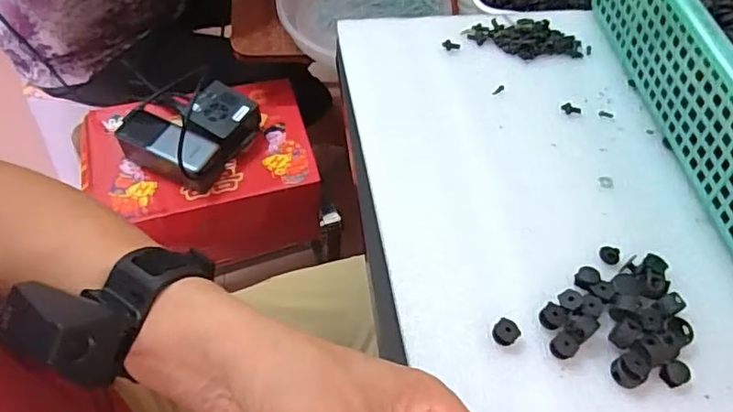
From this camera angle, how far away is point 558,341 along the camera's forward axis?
315 millimetres

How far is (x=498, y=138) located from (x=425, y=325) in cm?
15.8

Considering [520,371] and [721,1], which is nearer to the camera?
[520,371]

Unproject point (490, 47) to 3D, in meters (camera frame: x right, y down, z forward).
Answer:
(0.102, -0.131, 0.465)

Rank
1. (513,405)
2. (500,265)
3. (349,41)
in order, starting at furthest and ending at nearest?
1. (349,41)
2. (500,265)
3. (513,405)

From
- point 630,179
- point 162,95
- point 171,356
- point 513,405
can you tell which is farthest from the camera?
point 162,95

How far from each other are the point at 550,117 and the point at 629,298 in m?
0.154

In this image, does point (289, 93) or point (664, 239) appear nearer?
point (664, 239)

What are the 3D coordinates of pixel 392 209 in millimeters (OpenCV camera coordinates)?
(17, 2, 369)

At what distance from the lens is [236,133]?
0.745 meters

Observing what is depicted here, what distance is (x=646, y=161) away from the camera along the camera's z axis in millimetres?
408

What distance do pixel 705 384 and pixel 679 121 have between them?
17.7cm

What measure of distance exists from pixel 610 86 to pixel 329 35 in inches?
18.01

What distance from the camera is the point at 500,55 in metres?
0.460

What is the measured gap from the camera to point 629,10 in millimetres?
436

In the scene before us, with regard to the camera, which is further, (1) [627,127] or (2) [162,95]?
(2) [162,95]

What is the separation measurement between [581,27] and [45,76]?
0.839 metres

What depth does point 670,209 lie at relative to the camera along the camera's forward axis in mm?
382

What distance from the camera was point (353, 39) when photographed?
0.462 metres

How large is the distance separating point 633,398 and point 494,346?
79mm

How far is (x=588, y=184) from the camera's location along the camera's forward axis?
1.282 ft

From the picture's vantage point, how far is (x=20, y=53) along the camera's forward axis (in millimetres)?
909

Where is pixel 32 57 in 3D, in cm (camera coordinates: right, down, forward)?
(-53.6, -23.9, 90.6)
